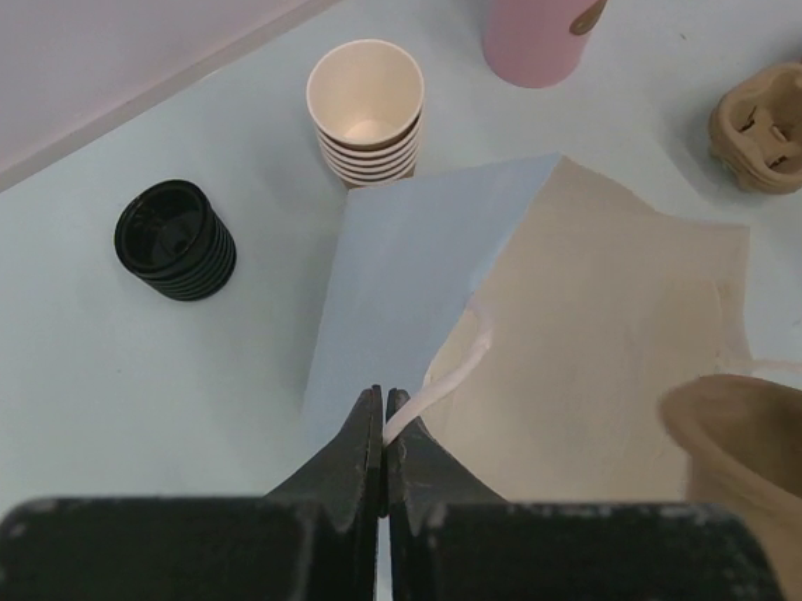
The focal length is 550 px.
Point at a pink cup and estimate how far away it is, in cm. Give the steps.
Location: (540, 25)
Opposite edges: (484, 37), (588, 37)
Apparent size = 588 - 484 = 104 px
Real size: about 10.1 cm
Distance from the camera = focal length * real size / apparent size = 550 * 10.1 / 104 = 53.4 cm
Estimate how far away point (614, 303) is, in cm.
49.3
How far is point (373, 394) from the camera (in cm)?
13.2
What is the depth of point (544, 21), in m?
0.48
